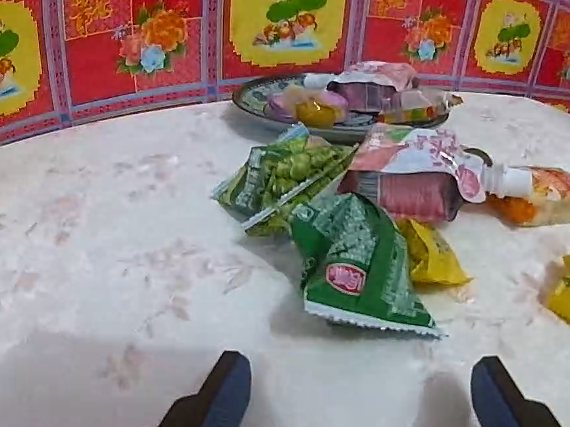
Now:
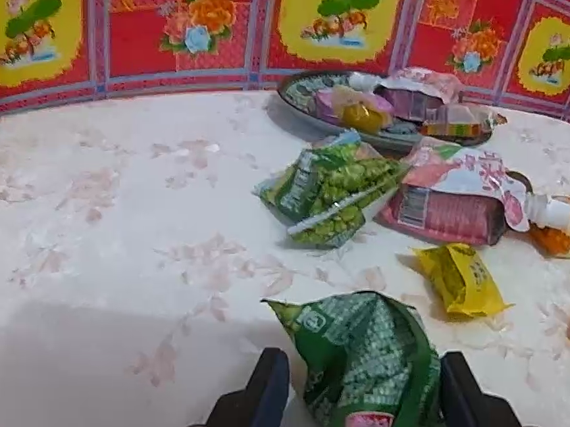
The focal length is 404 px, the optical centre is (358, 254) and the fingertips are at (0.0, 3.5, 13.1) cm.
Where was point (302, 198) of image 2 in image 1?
[253, 194]
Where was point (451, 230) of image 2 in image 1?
[408, 211]
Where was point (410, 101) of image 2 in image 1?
[364, 93]
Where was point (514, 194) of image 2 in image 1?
[470, 168]
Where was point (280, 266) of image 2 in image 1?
[238, 262]
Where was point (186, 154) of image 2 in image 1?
[147, 169]
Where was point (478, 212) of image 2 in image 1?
[432, 188]
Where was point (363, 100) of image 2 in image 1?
[313, 96]
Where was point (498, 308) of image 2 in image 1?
[462, 281]
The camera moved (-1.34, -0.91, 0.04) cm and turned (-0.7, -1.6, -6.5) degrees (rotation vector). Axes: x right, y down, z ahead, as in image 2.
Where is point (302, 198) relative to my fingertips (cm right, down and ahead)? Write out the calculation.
Same point in image 1: (253, 194)
Lens distortion: small
Corrected for the turn = (253, 194) rotated by (0.7, 1.6, 6.5) degrees = (272, 179)
Disparity in x = 272 − 302 = -30 px
Pixels from centre = 272 − 358 = -86 px
Depth = (focal length × move right − pixels from centre × move ahead) / disparity = (404 × (-1.34) − (-86) × 0.04) / (-30) = (-541.36 − (-3.44)) / (-30) = -537.92 / (-30) = 17.9 cm
Right of the camera = (x − centre x) × depth / focal length = (302 − 358) × 17.9 / 404 = -2.5 cm
Down from the camera = (y − centre y) × depth / focal length = (198 − 254) × 17.9 / 404 = -2.5 cm
From the fingertips = (right, down, depth) − fingertips = (-2.5, -2.5, 17.9) − (0.0, 3.5, 13.1) = (-2.5, -6.0, 4.8) cm
Is that point where the fingertips would close? no
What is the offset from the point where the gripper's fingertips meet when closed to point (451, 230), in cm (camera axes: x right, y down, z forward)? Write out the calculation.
Same point in image 1: (408, 211)
Lens distortion: too large to triangulate
Estimated depth ≈ 19.0 cm
Right of the camera = (x − centre x) × depth / focal length = (451 − 358) × 19.0 / 404 = 4.4 cm
Down from the camera = (y − centre y) × depth / focal length = (230 − 254) × 19.0 / 404 = -1.1 cm
From the fingertips = (right, down, depth) − fingertips = (4.4, -1.1, 19.0) − (0.0, 3.5, 13.1) = (4.4, -4.6, 5.9) cm
Is that point where the fingertips would close? no
